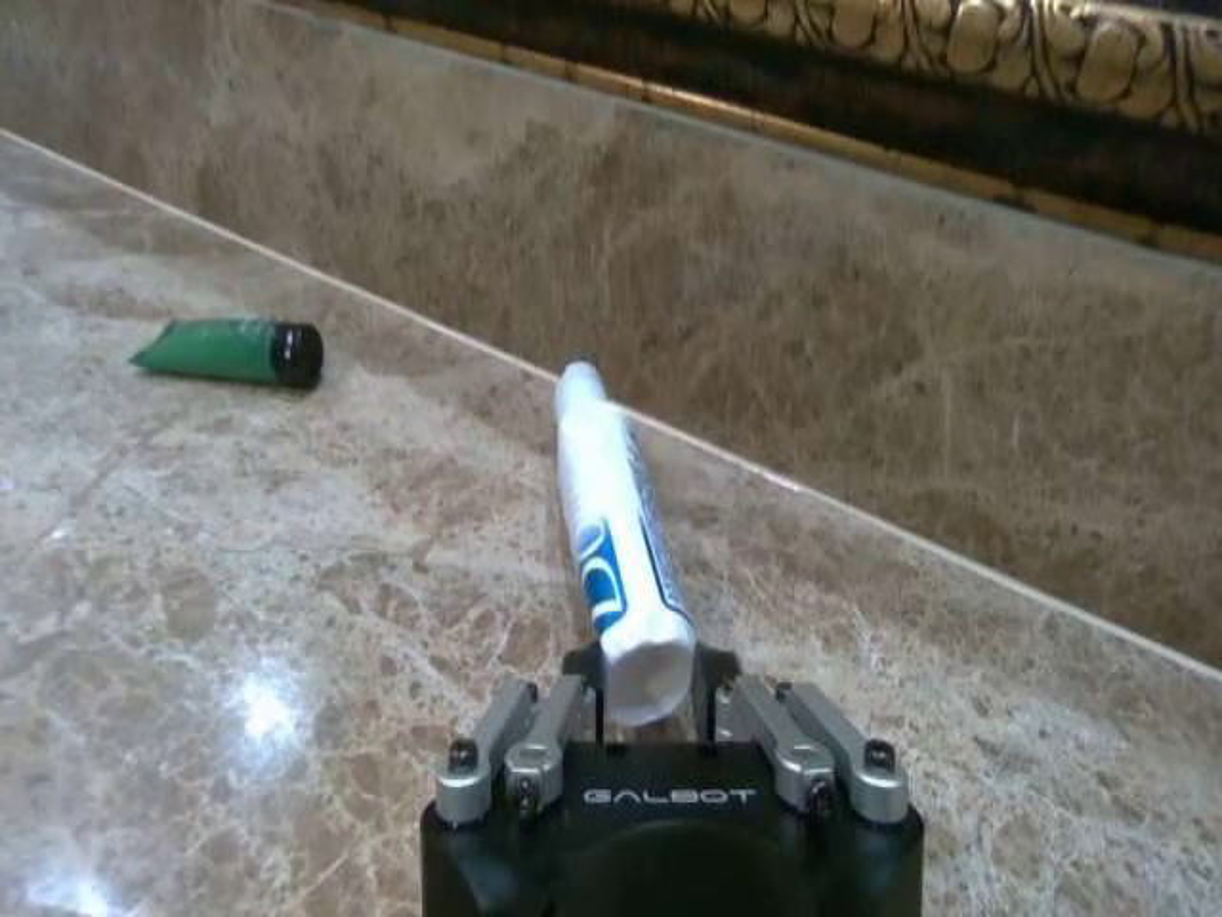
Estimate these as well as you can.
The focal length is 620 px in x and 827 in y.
The white tube sits 21 cm from the camera.
To grasp the white tube, the gripper must open about 3 cm.
The real-world length of the white tube comes to approximately 15 cm.
